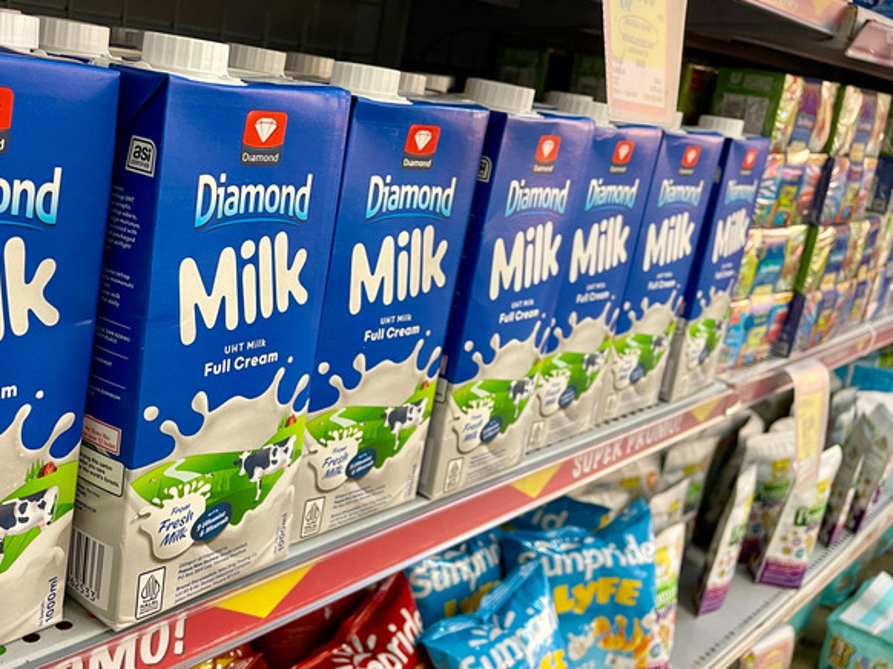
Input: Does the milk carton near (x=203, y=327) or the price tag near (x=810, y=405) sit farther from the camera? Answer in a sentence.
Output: Of the two, the milk carton near (x=203, y=327) and the price tag near (x=810, y=405), the farther is the price tag.
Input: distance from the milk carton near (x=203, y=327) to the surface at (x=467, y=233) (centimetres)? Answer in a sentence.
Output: A string stretched from the milk carton near (x=203, y=327) to the surface at (x=467, y=233) would measure 17.4cm.
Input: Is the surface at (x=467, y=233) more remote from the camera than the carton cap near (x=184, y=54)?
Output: yep
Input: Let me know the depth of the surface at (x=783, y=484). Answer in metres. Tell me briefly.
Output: The surface at (x=783, y=484) sits 1.061m from the camera.
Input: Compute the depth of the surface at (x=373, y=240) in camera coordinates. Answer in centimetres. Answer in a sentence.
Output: From where the picture was taken, the surface at (x=373, y=240) is about 54.5cm away.
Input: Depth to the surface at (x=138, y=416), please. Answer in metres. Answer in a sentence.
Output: Looking through the camera, the surface at (x=138, y=416) is about 0.466m away.
